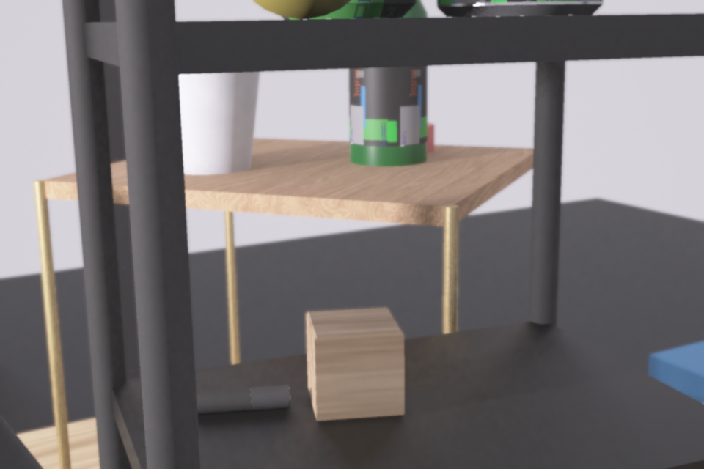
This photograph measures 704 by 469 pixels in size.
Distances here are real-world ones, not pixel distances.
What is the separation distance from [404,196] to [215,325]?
11.281 feet

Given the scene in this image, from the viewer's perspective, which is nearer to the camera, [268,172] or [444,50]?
[444,50]

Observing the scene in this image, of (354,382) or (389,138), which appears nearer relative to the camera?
(354,382)

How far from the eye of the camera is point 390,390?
425 millimetres

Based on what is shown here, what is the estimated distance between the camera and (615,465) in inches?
14.93

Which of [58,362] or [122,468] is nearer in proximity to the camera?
[122,468]

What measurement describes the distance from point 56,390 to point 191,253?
4523mm

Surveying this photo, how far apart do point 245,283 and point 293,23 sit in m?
4.330

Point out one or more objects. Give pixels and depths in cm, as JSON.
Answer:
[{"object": "block", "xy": [355, 364], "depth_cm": 42.0}]

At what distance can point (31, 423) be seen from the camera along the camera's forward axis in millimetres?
3012

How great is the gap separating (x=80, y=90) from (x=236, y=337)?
1.741ft

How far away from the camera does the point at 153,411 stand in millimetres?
288

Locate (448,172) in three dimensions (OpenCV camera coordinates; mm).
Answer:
(68, -44, 671)

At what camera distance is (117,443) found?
18.68 inches

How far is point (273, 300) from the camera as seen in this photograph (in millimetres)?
4294

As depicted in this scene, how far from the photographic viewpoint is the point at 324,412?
0.423 meters

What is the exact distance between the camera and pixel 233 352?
940mm

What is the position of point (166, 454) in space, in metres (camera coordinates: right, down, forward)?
(-0.057, 0.068, 0.290)
